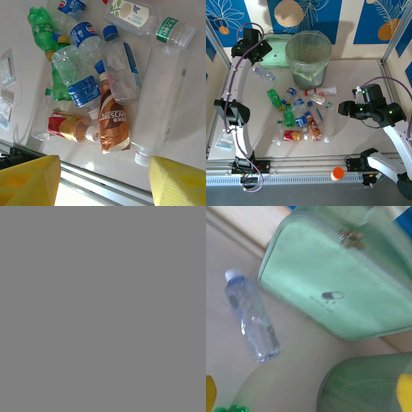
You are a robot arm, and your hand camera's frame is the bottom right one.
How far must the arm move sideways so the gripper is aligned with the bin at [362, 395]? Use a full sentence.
Lining my fingers up with the bin at [362, 395] takes a sideways move of 8.5 cm right.

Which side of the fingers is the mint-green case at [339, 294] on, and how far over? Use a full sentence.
In the left-right direction, the mint-green case at [339, 294] is displaced from the claw by 5.4 cm right.

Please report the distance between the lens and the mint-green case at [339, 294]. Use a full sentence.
From the lens, the mint-green case at [339, 294] is about 28.6 cm away.

